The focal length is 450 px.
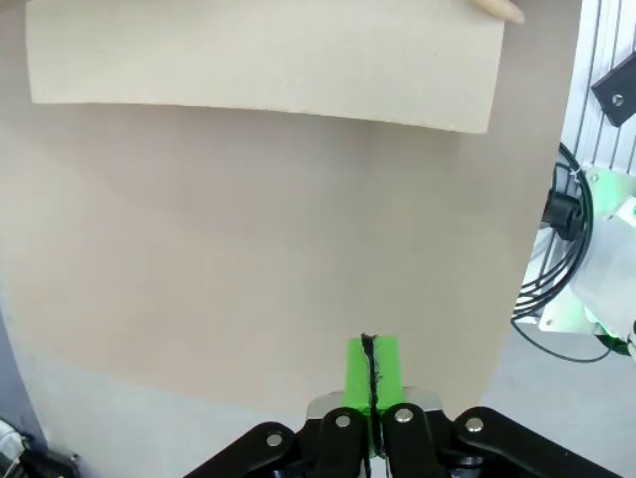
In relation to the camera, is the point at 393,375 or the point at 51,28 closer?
the point at 393,375

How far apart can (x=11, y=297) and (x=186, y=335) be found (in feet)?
0.83

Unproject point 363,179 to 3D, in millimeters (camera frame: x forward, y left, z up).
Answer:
(377, -39, 51)

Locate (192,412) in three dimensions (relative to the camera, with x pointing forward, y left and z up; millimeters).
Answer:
(1618, 499, -678)

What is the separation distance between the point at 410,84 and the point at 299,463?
0.21 metres

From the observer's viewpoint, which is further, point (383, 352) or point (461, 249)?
point (461, 249)

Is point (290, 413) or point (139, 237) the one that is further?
point (290, 413)

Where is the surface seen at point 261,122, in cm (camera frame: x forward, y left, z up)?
(36.8, 4.9, 9.9)

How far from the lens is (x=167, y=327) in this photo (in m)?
0.46

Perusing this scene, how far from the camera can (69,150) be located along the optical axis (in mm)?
393

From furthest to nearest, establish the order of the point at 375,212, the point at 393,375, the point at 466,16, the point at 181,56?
1. the point at 375,212
2. the point at 181,56
3. the point at 466,16
4. the point at 393,375

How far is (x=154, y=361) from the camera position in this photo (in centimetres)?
48.4

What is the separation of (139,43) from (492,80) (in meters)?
0.22

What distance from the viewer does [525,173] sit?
359 mm

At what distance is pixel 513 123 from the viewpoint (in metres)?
0.34

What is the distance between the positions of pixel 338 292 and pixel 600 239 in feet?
1.11

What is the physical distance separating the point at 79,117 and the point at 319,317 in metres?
0.31

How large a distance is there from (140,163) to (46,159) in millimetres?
118

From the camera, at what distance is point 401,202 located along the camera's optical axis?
0.38m

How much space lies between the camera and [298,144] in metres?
0.37

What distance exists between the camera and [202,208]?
40.3 cm

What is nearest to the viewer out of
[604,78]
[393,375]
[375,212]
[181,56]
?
[393,375]

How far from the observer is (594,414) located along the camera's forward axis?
108.8cm
